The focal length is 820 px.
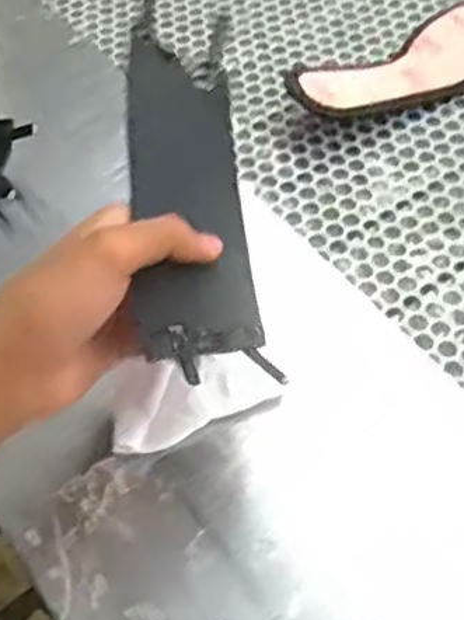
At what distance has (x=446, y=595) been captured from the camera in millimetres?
393

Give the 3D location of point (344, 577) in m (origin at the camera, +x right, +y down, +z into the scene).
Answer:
(0.055, 0.131, 0.398)

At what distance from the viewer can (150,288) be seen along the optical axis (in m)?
0.39

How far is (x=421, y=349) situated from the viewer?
0.51 metres

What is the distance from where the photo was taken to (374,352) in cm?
50.1

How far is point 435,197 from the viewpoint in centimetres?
58.1

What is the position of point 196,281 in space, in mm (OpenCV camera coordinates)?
(-17, -13, 397)

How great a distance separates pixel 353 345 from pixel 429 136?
0.671ft

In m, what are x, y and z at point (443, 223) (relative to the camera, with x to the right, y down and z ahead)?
(0.146, -0.059, 0.565)

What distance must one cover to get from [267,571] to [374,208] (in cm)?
28.0

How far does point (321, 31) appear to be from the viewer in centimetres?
70.6

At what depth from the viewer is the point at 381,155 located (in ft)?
2.00

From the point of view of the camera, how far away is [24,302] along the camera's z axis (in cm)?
36.5

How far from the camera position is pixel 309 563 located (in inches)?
15.90
